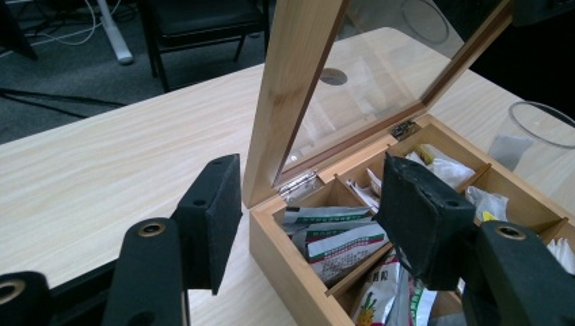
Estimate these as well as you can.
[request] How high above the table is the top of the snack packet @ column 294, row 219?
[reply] Its top is 8.6cm up.
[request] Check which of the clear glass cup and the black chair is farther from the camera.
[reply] It would be the black chair.
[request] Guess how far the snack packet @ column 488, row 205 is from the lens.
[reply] 26.3cm from the camera.
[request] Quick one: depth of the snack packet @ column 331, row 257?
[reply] Looks like 20.4cm.
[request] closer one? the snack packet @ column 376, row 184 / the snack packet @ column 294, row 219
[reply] The snack packet @ column 294, row 219 is closer.
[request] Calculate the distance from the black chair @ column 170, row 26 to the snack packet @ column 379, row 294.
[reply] It comes to 103.6cm.
